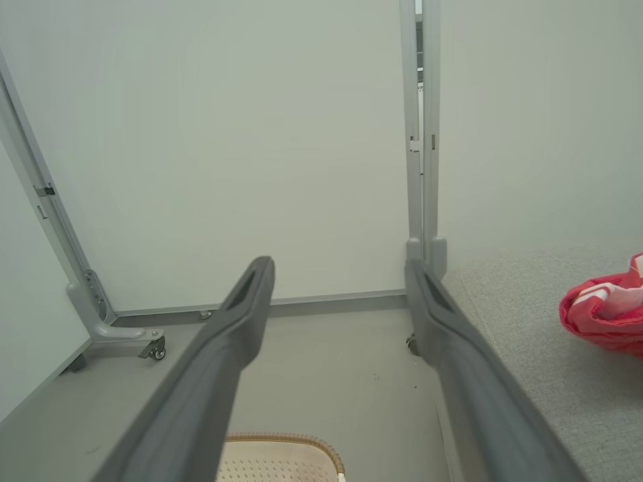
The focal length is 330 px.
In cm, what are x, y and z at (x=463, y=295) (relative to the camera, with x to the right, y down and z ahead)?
(20.3, 7.9, 46.5)

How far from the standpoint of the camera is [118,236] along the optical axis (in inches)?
37.02

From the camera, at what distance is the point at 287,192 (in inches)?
33.72

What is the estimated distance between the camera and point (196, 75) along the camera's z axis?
29.93 inches

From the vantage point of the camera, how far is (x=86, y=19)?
0.721 meters

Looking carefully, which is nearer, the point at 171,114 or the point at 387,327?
the point at 171,114

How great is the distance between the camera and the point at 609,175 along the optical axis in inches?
30.13

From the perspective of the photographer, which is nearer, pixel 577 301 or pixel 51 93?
pixel 577 301

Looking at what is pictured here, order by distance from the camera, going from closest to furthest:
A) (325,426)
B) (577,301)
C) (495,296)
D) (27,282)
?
(577,301) < (495,296) < (325,426) < (27,282)

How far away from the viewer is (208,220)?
902 mm

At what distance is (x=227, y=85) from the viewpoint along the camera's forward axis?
2.508 ft

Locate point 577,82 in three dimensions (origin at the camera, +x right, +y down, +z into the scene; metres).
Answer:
(0.571, -0.354, 0.699)

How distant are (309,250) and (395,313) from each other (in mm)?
316

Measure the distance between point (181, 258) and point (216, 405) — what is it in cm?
96.8

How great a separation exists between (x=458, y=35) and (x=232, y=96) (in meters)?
0.523

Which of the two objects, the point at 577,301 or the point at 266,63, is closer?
the point at 577,301

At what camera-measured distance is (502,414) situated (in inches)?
2.36

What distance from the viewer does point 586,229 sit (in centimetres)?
82.0

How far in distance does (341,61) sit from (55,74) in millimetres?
690

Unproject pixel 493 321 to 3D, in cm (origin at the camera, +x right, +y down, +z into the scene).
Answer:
(20.5, 9.7, 38.6)

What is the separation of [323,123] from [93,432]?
34.85 inches

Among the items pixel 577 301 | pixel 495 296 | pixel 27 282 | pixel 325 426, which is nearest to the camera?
pixel 577 301

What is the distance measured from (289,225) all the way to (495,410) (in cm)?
84.3
